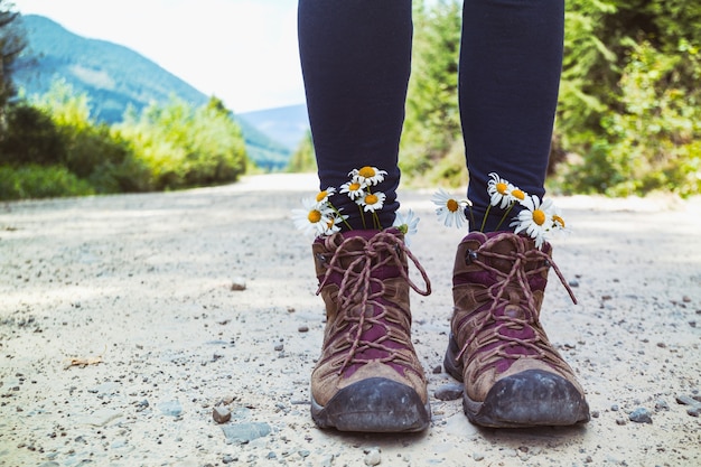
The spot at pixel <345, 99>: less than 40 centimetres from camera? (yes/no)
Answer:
no
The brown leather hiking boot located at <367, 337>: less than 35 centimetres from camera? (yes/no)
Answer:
no
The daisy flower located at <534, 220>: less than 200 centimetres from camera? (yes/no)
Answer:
yes
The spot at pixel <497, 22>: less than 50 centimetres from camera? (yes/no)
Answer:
no
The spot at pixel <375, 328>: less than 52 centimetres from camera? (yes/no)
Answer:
no
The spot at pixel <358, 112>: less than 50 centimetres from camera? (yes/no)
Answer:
no
